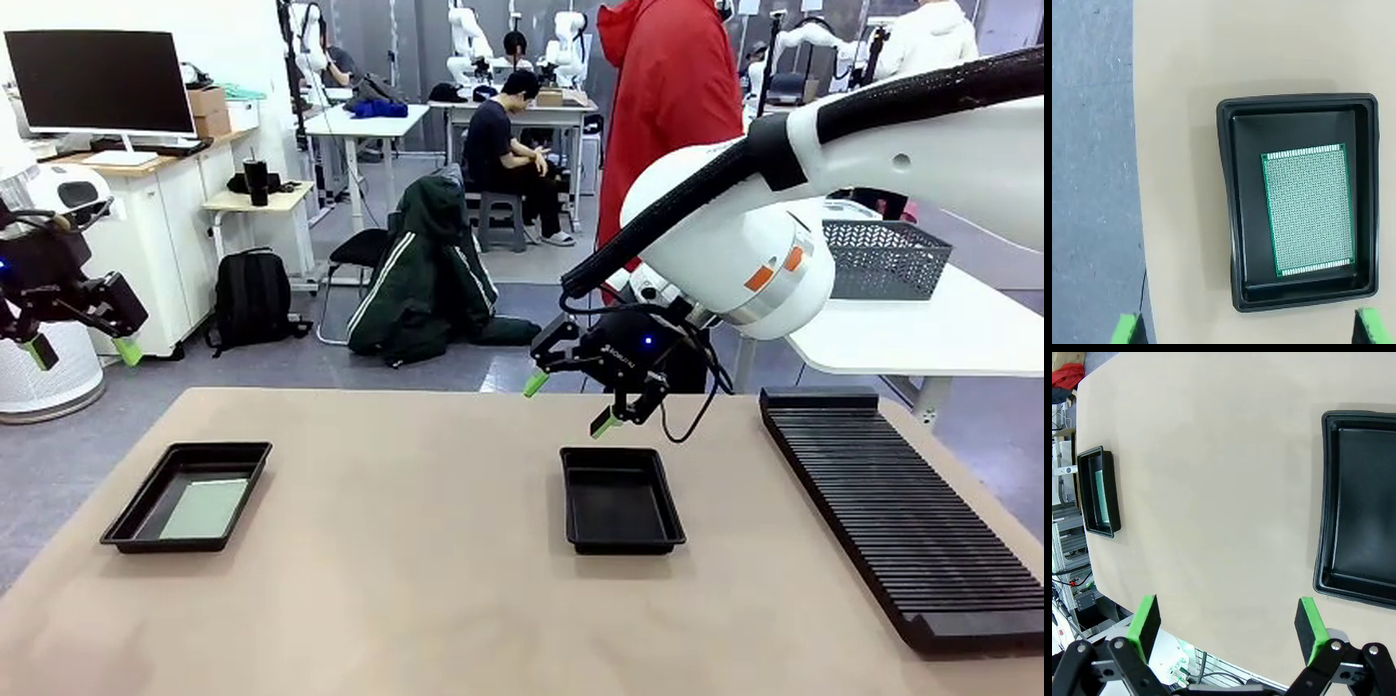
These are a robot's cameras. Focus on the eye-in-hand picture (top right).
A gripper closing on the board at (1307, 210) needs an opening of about 7.8 cm.
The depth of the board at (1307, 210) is 36.1 cm.
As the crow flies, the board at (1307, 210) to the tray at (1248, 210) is 5.6 cm.
